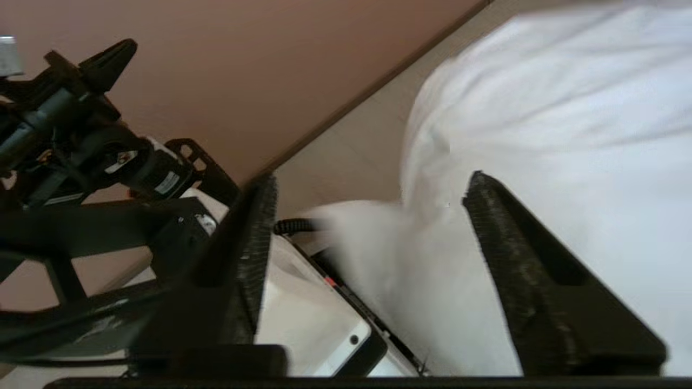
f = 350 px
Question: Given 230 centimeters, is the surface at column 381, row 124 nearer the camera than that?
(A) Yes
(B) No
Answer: A

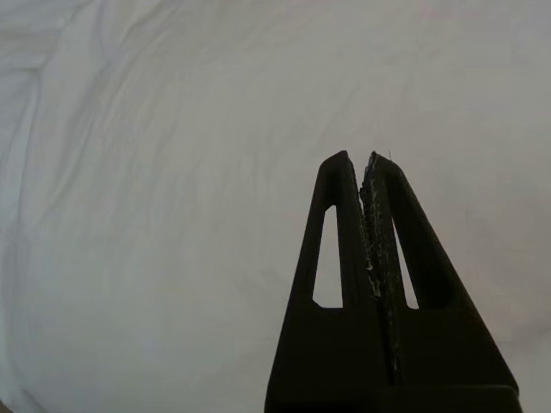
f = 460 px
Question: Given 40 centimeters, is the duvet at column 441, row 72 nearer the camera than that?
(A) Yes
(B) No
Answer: A

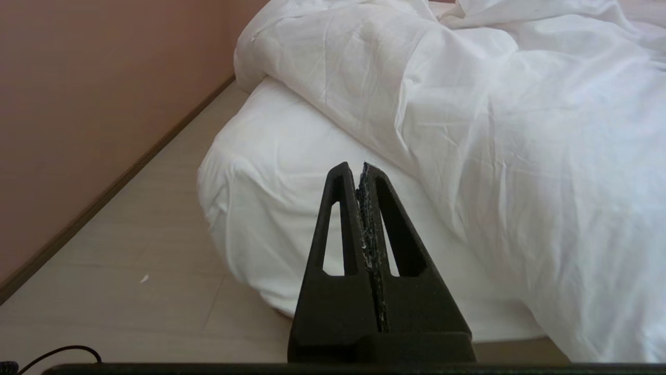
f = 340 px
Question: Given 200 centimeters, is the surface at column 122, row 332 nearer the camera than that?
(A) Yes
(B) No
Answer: A

